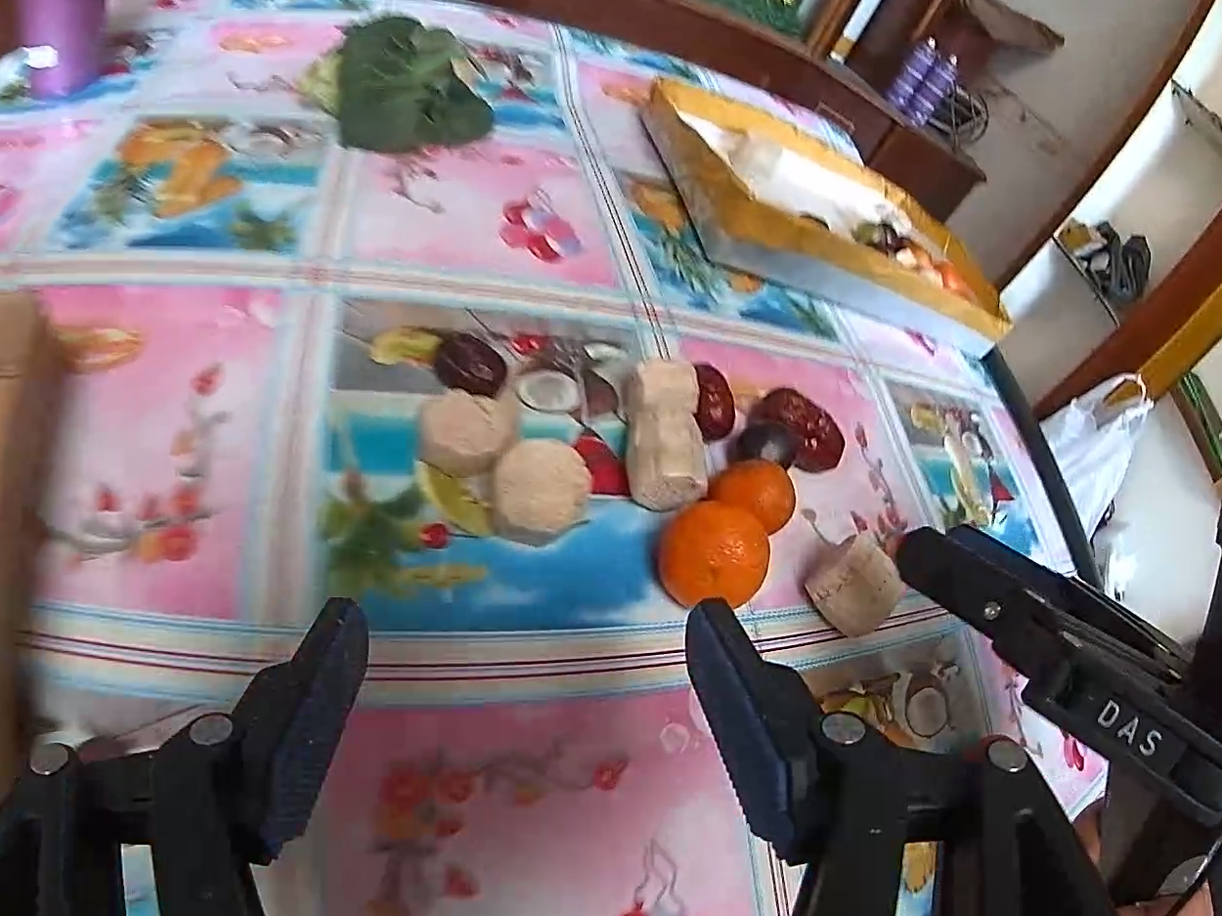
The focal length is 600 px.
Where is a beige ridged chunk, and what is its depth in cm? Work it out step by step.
Pixel: (539, 481)
Edge pixels: (541, 439), (541, 544)
Size in the image = 544 - 439 = 105 px
Physical size ≈ 3.1 cm
Depth = focal length × physical size / size in the image = 600 × 3.1 / 105 = 17.7 cm
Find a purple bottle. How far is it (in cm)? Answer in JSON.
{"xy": [924, 53], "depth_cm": 97.1}
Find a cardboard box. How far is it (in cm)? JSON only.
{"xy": [745, 234], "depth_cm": 28.8}
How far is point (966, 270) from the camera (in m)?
0.404
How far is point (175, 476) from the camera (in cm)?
16.5
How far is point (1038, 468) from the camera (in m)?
0.337
